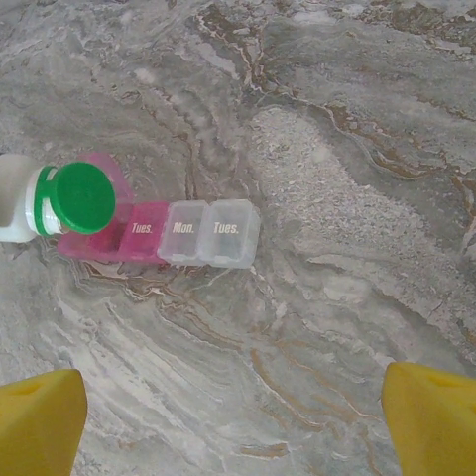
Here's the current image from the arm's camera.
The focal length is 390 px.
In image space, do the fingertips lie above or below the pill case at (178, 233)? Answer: Below
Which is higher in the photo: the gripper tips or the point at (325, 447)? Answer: The gripper tips
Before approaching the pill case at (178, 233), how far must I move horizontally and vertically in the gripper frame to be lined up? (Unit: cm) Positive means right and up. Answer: [-3.1, -2.7]
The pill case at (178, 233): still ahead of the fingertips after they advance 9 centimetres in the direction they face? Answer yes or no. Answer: Yes
